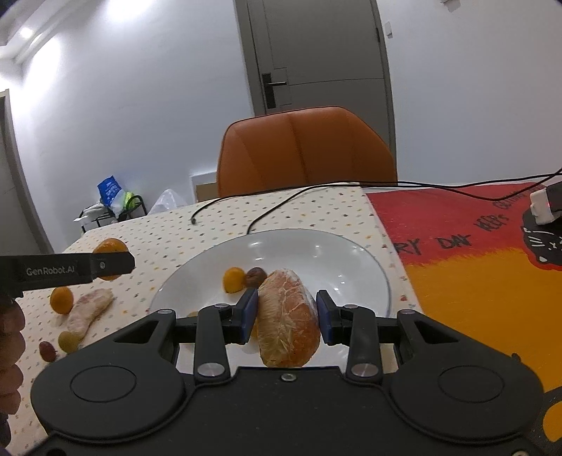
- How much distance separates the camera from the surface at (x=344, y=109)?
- 67.8 centimetres
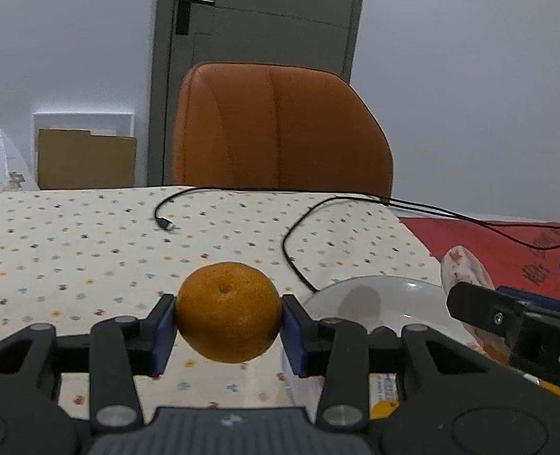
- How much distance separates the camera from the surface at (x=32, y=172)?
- 144.4 centimetres
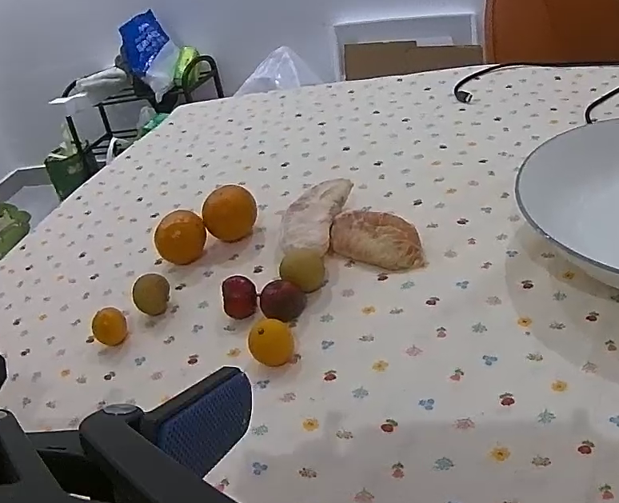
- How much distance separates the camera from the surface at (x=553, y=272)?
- 33.0 centimetres
